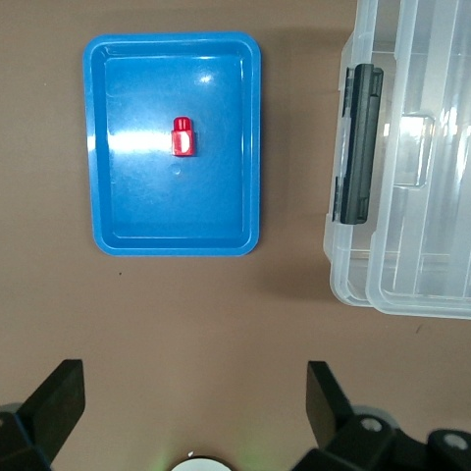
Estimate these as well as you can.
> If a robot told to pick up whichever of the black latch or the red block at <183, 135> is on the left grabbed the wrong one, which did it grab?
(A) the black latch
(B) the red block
A
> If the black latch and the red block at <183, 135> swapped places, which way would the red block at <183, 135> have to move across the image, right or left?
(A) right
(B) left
A
